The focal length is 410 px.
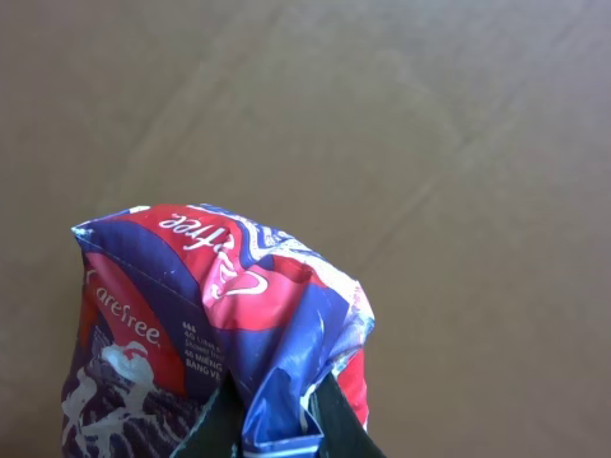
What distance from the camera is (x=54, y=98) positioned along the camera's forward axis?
19.7 centimetres

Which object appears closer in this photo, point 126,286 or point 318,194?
point 126,286

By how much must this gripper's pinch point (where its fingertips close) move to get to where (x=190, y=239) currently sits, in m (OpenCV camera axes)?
(-0.023, -0.032, 0.008)

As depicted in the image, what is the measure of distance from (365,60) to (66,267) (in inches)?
7.86

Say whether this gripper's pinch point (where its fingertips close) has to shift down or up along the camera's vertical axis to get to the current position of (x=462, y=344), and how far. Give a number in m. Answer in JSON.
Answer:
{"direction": "down", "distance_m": 0.044}

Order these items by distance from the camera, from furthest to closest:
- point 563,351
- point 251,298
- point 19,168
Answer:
1. point 563,351
2. point 19,168
3. point 251,298

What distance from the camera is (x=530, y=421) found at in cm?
32.2

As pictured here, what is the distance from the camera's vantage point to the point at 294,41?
0.696 feet

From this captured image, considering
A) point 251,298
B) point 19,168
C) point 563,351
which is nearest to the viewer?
point 251,298

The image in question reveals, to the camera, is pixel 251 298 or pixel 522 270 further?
pixel 522 270

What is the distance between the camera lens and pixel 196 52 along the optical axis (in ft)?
0.67

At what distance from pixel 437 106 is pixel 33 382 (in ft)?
0.94

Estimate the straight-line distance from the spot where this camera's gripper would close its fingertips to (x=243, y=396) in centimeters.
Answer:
2.3

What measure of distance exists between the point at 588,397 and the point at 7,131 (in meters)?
0.42

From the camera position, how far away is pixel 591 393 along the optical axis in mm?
322

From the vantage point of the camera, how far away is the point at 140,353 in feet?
0.34

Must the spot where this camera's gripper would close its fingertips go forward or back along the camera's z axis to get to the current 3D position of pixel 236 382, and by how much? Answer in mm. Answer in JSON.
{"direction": "back", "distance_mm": 20}

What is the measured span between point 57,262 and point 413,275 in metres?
0.21

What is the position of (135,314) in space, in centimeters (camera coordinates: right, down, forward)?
(-4.4, 2.2, 10.5)

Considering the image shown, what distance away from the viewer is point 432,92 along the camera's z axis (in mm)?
232

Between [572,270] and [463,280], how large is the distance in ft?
0.24

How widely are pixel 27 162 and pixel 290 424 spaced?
204 mm

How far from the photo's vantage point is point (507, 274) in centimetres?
27.8

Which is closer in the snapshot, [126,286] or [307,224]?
[126,286]

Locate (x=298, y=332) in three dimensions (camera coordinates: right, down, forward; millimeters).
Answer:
(-1, 20, 79)

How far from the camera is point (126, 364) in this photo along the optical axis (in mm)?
107

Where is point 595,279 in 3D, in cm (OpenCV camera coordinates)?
(19.4, 3.4, 28.9)
